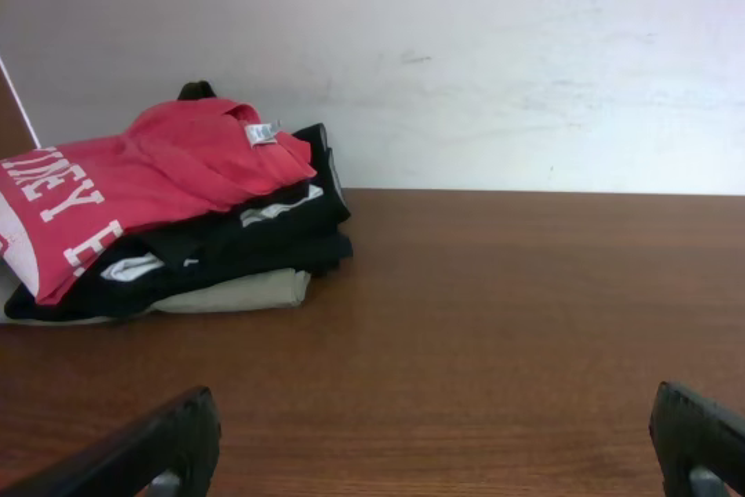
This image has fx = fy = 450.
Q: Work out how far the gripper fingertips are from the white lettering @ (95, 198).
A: 15.2 in.
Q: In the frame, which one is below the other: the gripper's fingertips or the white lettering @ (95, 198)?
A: The gripper's fingertips.
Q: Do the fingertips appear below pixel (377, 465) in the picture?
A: No.
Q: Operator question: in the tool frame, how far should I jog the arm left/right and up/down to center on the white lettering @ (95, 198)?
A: Left by 10.8 in / down by 1.9 in.
